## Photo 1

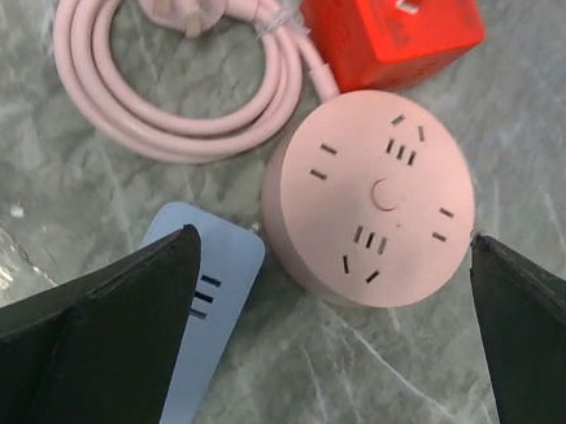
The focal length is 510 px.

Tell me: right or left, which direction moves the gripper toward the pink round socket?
Right.
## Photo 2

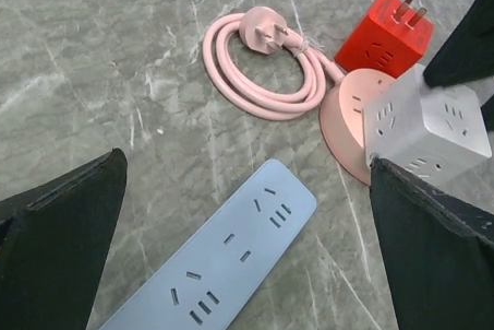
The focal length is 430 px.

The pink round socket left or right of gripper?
Right.
